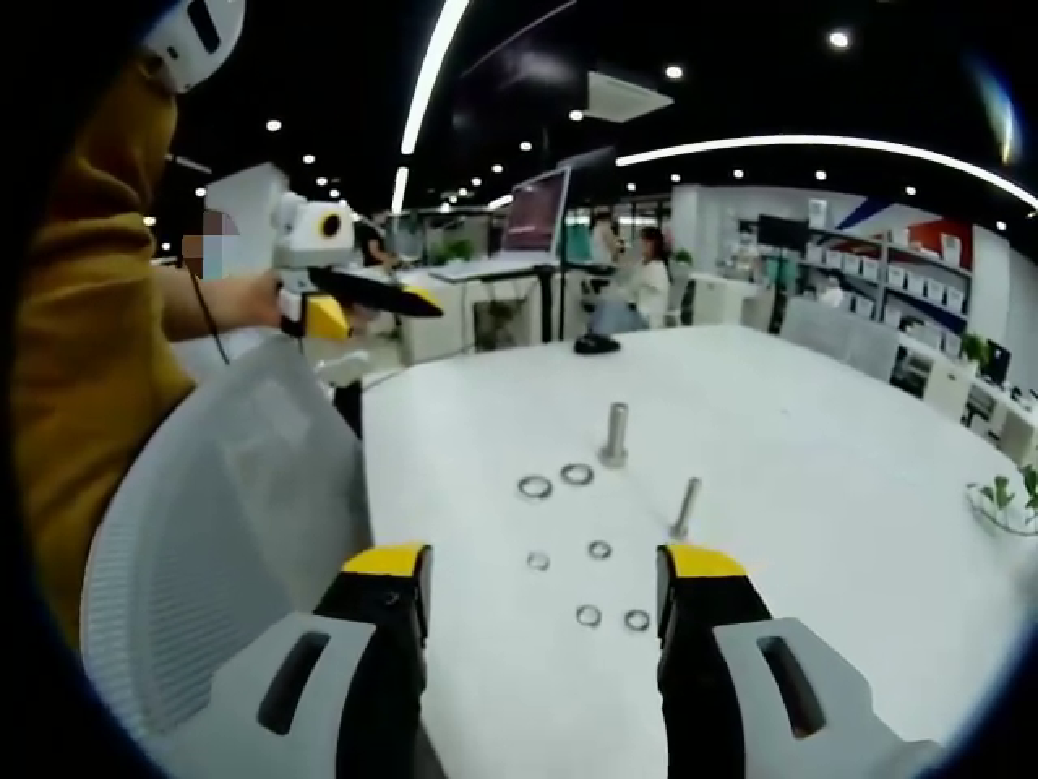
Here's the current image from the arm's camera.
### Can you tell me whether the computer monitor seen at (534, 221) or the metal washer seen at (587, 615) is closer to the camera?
metal washer

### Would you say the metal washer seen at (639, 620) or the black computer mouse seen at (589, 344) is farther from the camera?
black computer mouse

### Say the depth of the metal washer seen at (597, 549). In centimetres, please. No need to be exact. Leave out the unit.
25

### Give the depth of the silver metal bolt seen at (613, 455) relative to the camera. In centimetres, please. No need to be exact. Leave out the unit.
35

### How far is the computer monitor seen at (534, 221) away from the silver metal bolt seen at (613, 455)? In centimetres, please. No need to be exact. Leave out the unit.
74

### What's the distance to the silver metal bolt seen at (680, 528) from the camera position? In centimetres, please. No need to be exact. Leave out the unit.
25

